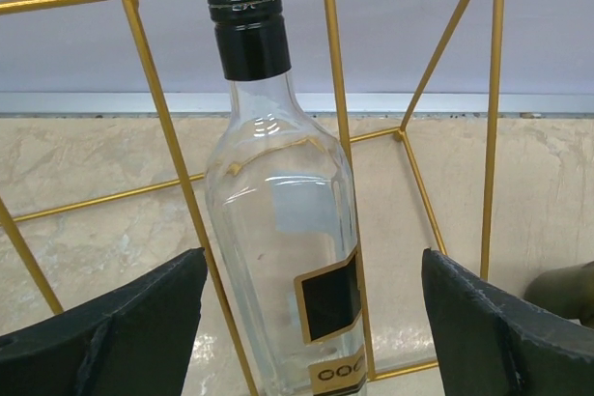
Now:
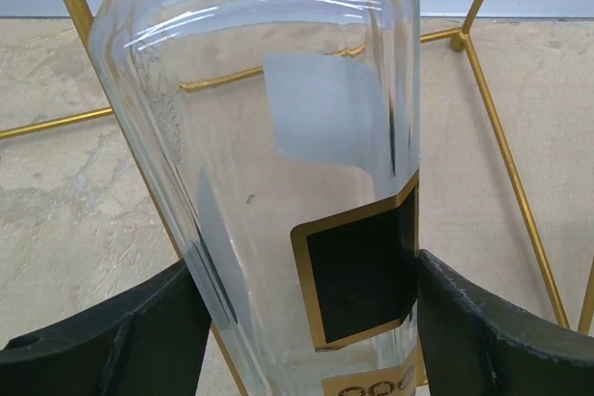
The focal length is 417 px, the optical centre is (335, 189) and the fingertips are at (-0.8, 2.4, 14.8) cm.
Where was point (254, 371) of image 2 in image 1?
[267, 362]
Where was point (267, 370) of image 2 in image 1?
[274, 361]
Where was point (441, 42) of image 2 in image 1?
[386, 136]
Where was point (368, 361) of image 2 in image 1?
[335, 352]
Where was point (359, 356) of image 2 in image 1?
[330, 349]
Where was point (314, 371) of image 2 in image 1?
[303, 360]
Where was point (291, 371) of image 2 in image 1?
[290, 361]
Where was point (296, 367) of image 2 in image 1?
[293, 358]
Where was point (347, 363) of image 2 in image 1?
[322, 354]
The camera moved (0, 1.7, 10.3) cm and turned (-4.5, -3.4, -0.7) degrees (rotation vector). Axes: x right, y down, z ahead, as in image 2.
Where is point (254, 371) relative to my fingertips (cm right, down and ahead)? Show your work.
Same point in image 1: (267, 362)
Lens distortion: small
Without the rotation = (267, 362) rotated by (4.5, 3.4, 0.7) degrees = (292, 323)
Parallax in y = 323 − 371 = -48 px
Pixels from centre = 323 − 189 = 134 px
Depth = (focal length × move down − pixels from centre × move ahead) ÷ parallax = (417 × 1.7 − 134 × 10.3) ÷ (-48) = (708.9 − 1380.2) ÷ (-48) = -671.3 ÷ (-48) = 14.0 cm
Right of the camera = (x − centre x) × depth ÷ focal length = (254 − 335) × 14.0 ÷ 417 = -2.7 cm
Down from the camera = (y − centre y) × depth ÷ focal length = (371 − 189) × 14.0 ÷ 417 = 6.1 cm
From the fingertips = (right, down, depth) − fingertips = (-2.7, 6.1, 14.0) − (-0.8, 2.4, 14.8) = (-1.9, 3.7, -0.8) cm
Between the fingers? no
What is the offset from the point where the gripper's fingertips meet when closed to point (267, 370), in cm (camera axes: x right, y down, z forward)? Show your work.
Same point in image 1: (274, 361)
Lens distortion: small
Without the rotation = (274, 361) rotated by (4.5, 3.4, 0.7) degrees = (299, 322)
Parallax in y = 322 − 370 = -48 px
Pixels from centre = 322 − 189 = 133 px
Depth = (focal length × move down − pixels from centre × move ahead) ÷ parallax = (417 × 1.7 − 133 × 10.3) ÷ (-48) = (708.9 − 1369.9) ÷ (-48) = -661 ÷ (-48) = 13.8 cm
Right of the camera = (x − centre x) × depth ÷ focal length = (267 − 335) × 13.8 ÷ 417 = -2.3 cm
Down from the camera = (y − centre y) × depth ÷ focal length = (370 − 189) × 13.8 ÷ 417 = 6.0 cm
From the fingertips = (right, down, depth) − fingertips = (-2.3, 6.0, 13.8) − (-0.8, 2.4, 14.8) = (-1.5, 3.6, -1.0) cm
Between the fingers? maybe
